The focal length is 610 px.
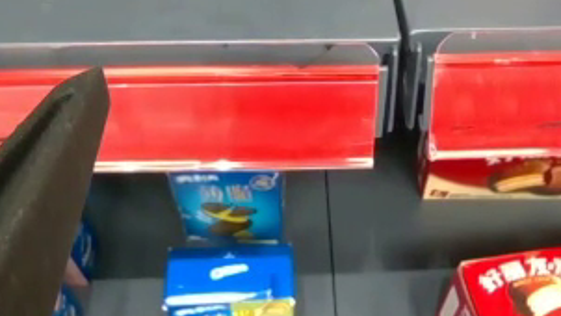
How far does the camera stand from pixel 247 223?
1.866 ft

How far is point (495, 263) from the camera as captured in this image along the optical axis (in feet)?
1.65

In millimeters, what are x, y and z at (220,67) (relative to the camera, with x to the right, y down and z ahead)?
(-22, -33, 219)

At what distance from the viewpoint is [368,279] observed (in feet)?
1.97

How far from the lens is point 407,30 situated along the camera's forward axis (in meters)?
0.22

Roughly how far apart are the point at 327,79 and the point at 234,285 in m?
0.29

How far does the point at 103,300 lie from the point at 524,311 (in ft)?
1.21

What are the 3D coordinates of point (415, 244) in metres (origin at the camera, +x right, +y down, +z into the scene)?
(0.136, 0.086, 0.618)

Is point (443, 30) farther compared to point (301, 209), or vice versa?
point (301, 209)

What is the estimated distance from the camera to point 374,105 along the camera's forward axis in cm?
22.4

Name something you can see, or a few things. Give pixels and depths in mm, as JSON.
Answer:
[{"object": "red price rail", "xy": [212, 119], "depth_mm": 229}]

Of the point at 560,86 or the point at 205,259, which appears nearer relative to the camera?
the point at 560,86

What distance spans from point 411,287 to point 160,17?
17.60 inches

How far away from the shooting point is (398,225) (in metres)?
0.63

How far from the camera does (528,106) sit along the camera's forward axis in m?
0.23

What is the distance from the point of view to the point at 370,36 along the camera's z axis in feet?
0.70

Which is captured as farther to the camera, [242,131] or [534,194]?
[534,194]

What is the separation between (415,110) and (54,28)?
0.14 meters
